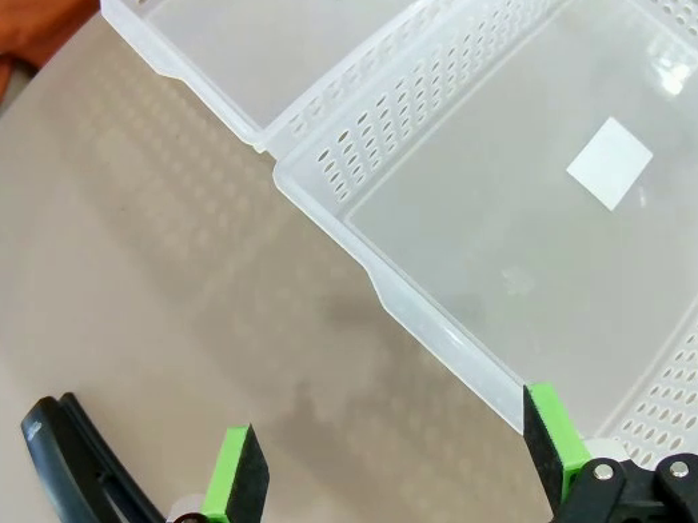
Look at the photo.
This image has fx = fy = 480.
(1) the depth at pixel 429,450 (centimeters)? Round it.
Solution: 24 centimeters
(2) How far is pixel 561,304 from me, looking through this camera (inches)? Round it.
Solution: 10 inches
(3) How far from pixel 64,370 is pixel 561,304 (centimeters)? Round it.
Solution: 30 centimeters
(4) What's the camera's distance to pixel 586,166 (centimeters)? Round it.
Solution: 28 centimeters
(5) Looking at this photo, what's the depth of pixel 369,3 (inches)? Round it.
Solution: 12 inches
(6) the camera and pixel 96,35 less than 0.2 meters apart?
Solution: No
